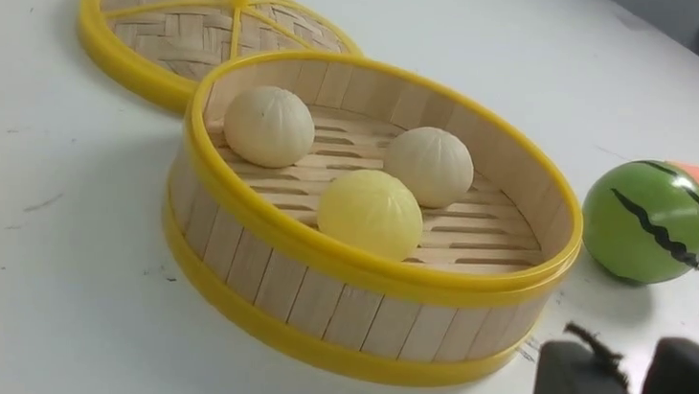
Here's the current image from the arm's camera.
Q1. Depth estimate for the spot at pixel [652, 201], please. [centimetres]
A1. The camera is 52.8 cm from the spot at pixel [652, 201].

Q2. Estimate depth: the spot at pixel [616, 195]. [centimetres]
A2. The depth is 54.3 cm.

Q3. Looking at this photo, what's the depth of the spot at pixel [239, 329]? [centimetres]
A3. It's 41.5 cm away.

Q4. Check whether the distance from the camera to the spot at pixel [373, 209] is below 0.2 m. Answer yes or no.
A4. no

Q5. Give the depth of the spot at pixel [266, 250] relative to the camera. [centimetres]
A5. That's 39.2 cm.

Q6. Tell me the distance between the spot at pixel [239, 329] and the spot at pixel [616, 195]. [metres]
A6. I'd say 0.258 m.

